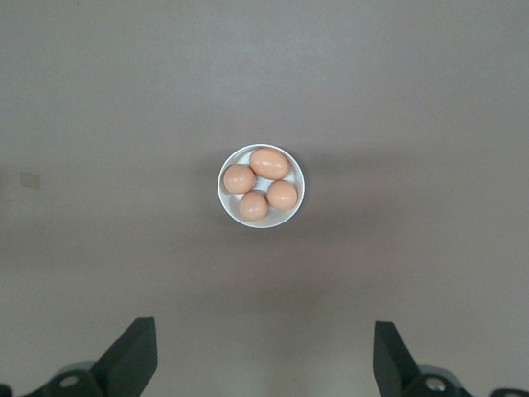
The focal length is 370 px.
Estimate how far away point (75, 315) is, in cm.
60.3
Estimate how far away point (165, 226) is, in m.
0.571
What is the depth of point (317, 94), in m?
0.527
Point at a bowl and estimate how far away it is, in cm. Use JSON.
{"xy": [276, 217], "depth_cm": 53.0}
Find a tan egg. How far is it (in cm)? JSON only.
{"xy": [269, 164], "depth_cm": 51.0}
